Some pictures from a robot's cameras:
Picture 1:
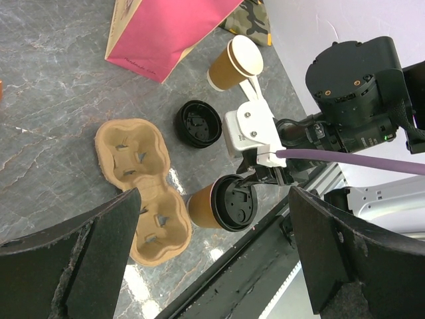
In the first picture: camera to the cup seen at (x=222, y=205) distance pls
37.9 centimetres
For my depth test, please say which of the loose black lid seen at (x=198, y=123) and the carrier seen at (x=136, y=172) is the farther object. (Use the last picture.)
The loose black lid
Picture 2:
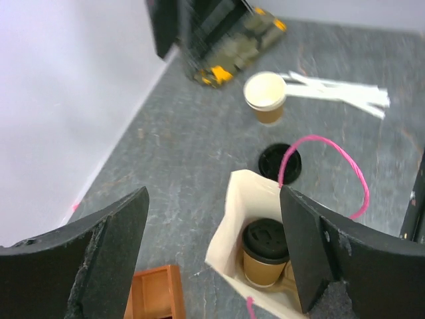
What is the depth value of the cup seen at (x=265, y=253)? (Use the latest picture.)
39.9 centimetres
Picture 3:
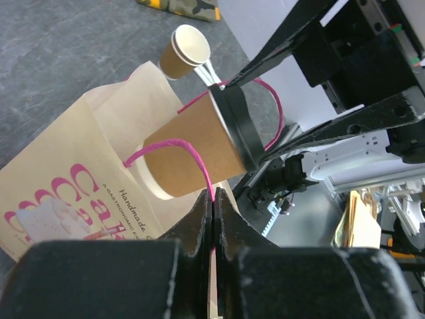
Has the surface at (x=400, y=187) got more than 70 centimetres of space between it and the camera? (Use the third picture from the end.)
No
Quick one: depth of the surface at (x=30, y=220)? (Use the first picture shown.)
31.8 centimetres
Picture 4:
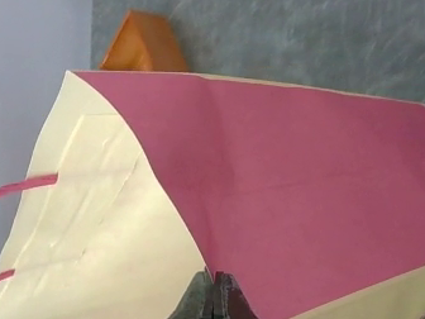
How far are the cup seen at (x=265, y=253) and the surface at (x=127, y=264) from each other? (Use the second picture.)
32.4 centimetres
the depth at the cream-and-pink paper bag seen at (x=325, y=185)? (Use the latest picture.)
20.5 centimetres
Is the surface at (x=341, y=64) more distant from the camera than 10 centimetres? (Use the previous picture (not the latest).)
Yes
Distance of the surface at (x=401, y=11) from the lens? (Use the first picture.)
63.6 centimetres
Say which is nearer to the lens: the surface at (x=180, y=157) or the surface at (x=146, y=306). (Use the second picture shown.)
The surface at (x=146, y=306)
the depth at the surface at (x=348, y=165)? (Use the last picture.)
22.3 centimetres
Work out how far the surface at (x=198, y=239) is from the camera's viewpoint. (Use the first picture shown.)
46.1 centimetres
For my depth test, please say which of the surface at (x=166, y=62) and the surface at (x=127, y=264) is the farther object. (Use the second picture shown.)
The surface at (x=166, y=62)
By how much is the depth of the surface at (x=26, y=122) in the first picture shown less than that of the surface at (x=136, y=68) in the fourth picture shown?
30.8 centimetres
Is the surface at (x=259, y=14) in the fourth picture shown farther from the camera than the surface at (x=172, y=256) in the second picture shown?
No
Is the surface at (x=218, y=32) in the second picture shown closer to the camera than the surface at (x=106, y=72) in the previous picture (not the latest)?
Yes
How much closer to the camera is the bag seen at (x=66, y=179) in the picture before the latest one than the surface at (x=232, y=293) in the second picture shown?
30.7 centimetres
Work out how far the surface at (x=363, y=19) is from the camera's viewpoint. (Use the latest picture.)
39.8 centimetres
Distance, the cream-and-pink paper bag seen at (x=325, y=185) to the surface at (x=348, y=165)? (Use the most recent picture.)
2.5 centimetres
